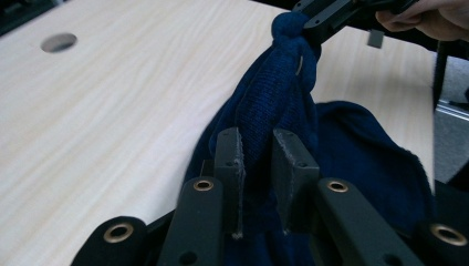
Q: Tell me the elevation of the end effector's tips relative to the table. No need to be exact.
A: 0.13 meters.
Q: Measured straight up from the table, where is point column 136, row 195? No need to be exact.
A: 0.00 meters.
